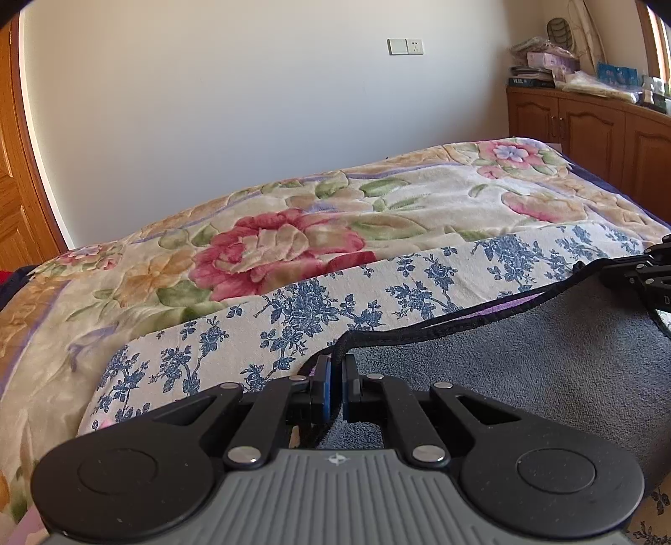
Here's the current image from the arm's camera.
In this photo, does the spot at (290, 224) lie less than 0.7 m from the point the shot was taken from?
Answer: Yes.
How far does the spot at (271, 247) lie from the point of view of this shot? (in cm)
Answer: Measured from the camera, the spot at (271, 247) is 45.4 cm away.
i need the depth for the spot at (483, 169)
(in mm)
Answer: Relative to the camera, the spot at (483, 169) sits at a depth of 603 mm.
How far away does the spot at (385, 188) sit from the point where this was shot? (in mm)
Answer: From the lens, the spot at (385, 188) is about 574 mm away.
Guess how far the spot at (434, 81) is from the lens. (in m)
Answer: From where the picture was taken, the spot at (434, 81) is about 1.211 m away.
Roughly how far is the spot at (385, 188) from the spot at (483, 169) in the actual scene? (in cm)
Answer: Straight-line distance, the spot at (385, 188) to the spot at (483, 169): 24.3 cm.
